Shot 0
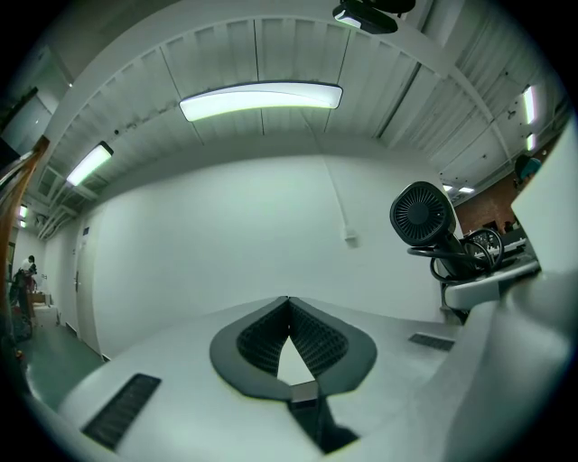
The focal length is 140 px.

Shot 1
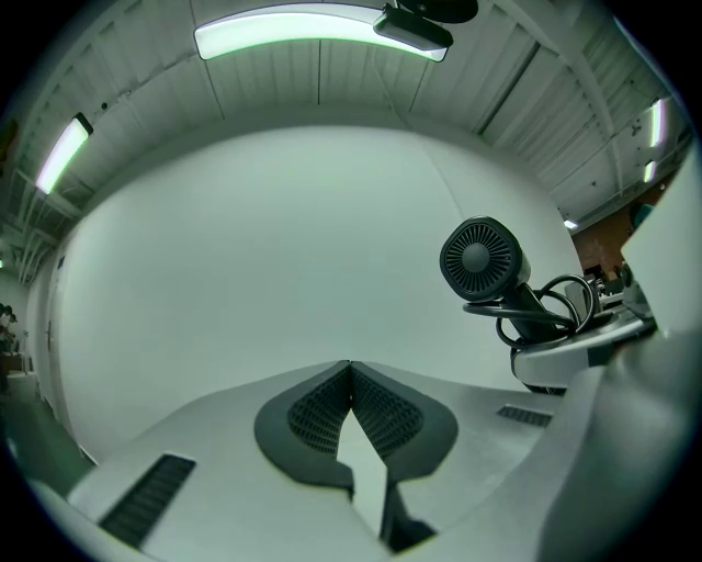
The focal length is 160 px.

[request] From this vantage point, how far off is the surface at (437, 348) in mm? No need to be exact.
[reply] The camera sees the surface at (437, 348) at a depth of 475 millimetres.
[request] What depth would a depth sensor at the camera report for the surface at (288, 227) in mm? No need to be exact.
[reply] From the viewpoint of this photo, the surface at (288, 227) is 535 millimetres away.
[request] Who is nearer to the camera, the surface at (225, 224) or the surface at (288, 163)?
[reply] Between the surface at (225, 224) and the surface at (288, 163), the lens is nearest to the surface at (225, 224).
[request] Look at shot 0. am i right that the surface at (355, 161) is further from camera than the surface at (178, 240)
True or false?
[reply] true
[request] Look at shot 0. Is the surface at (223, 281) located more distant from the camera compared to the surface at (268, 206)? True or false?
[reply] false
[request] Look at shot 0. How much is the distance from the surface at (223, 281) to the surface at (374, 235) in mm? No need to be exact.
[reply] Measured point to point, the surface at (223, 281) and the surface at (374, 235) are 1247 millimetres apart.
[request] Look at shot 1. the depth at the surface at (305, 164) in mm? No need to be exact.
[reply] The z-distance from the camera to the surface at (305, 164) is 631 millimetres.
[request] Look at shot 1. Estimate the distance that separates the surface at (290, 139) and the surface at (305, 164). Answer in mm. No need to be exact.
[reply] Going straight from the surface at (290, 139) to the surface at (305, 164) covers 260 millimetres.
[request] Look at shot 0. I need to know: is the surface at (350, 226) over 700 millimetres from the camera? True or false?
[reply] true
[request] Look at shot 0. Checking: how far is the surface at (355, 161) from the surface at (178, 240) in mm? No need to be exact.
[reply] The distance of the surface at (355, 161) from the surface at (178, 240) is about 1880 millimetres.
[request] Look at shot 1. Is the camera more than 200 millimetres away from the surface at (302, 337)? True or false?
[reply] true
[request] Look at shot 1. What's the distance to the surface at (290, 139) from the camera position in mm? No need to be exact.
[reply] In camera coordinates, the surface at (290, 139) has a depth of 683 millimetres.
